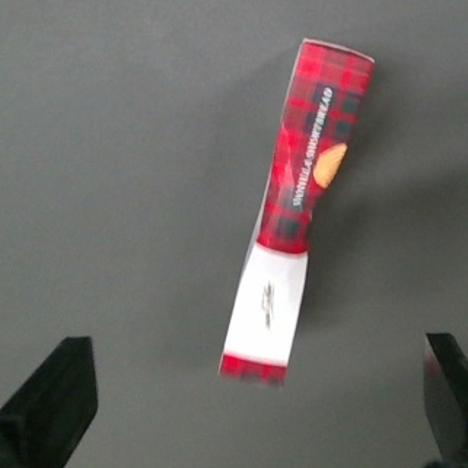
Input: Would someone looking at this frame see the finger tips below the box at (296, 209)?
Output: yes
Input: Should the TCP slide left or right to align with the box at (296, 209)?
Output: right
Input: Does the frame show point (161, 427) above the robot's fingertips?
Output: no
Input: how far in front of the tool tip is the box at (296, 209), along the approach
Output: 6 inches
